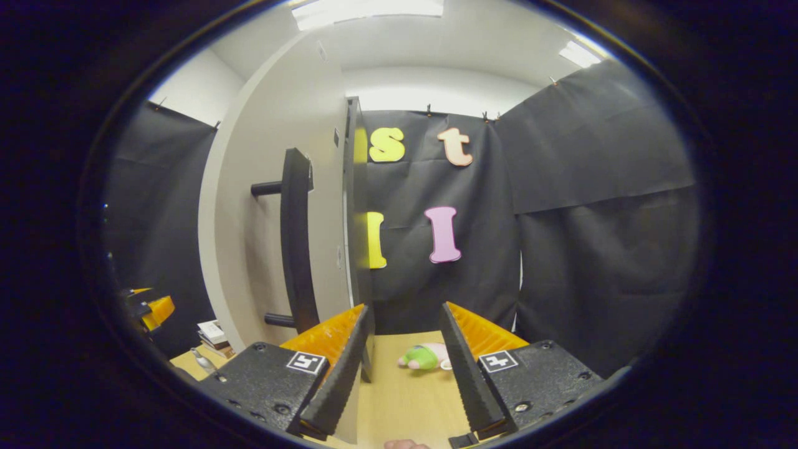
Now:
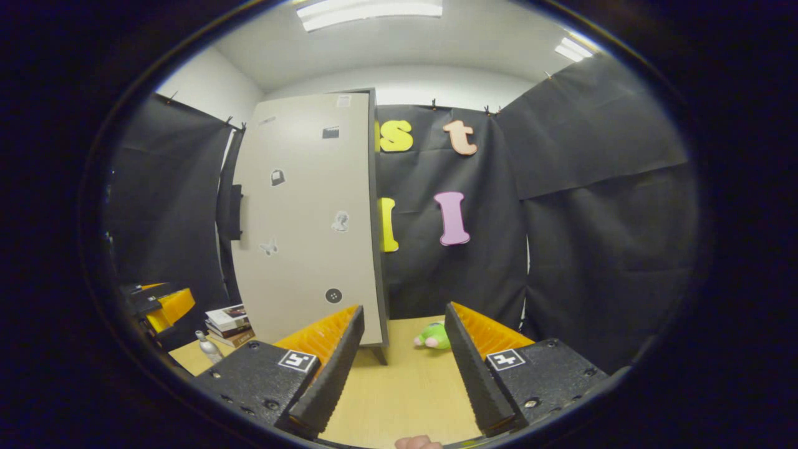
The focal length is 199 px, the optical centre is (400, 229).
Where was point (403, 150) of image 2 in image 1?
[393, 160]
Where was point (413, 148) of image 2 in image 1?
[404, 158]
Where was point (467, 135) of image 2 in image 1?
[463, 144]
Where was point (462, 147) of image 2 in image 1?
[456, 157]
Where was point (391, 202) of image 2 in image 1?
[380, 217]
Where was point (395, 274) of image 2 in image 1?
[381, 291]
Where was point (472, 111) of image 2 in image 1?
[469, 118]
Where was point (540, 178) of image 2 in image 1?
[538, 192]
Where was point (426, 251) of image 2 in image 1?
[414, 268]
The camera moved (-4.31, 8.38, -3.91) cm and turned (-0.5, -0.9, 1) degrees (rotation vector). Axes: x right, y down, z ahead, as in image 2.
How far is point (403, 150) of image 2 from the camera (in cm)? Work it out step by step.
Same point in image 1: (393, 160)
Lens distortion: too large to triangulate
Depth by eye ≈ 110.1 cm
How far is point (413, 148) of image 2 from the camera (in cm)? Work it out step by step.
Same point in image 1: (404, 158)
Lens distortion: too large to triangulate
Depth by eye ≈ 110.4 cm
